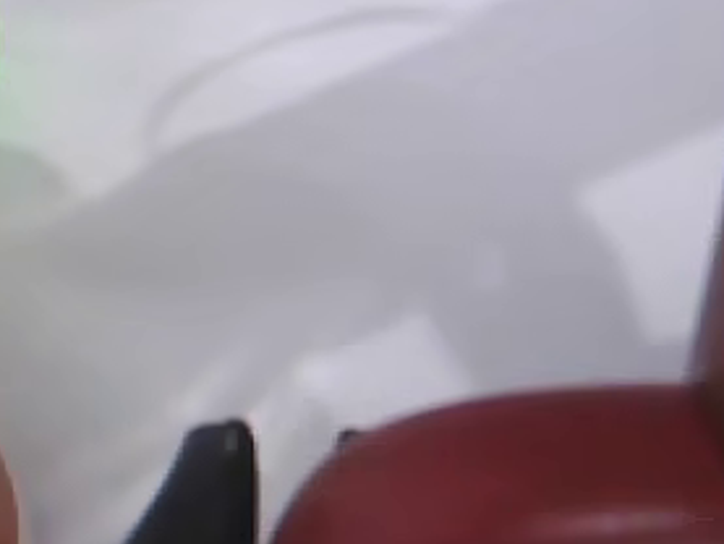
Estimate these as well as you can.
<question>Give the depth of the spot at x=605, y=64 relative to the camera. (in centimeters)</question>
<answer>About 28.7 centimeters.</answer>
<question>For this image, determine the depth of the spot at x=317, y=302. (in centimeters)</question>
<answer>About 25.3 centimeters.</answer>
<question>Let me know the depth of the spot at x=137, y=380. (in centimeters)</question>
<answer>About 24.7 centimeters.</answer>
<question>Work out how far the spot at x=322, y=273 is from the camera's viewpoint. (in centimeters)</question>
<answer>About 25.8 centimeters.</answer>
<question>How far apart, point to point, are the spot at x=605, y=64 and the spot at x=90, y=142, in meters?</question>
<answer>About 0.120 meters.</answer>
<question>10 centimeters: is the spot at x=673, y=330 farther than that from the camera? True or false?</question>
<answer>True.</answer>
